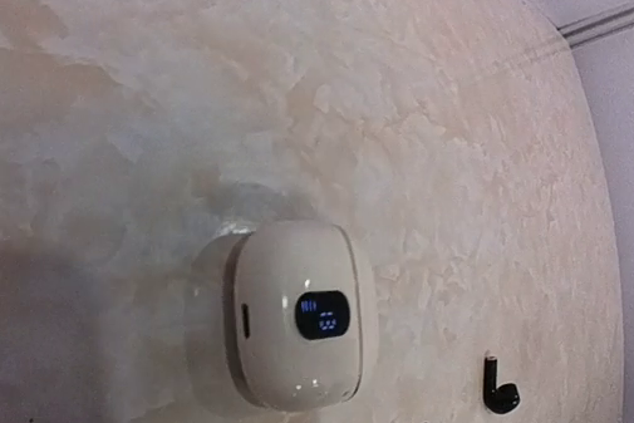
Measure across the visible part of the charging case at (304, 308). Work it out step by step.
Real span ≈ 5.0 cm
Edges: (296, 222), (314, 407)
Apparent span = √((314 − 296)² + (407 − 222)²) = 186 px
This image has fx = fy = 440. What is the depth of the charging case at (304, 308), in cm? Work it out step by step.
Depth = focal length × real span / apparent span = 440 × 5.0 / 186 = 11.8 cm
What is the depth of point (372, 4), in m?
0.192
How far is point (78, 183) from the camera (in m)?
0.106
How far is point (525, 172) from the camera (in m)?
0.267
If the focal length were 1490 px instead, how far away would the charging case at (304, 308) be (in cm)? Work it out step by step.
Depth = focal length × real span / apparent span = 1490 × 5.0 / 186 = 40.1 cm
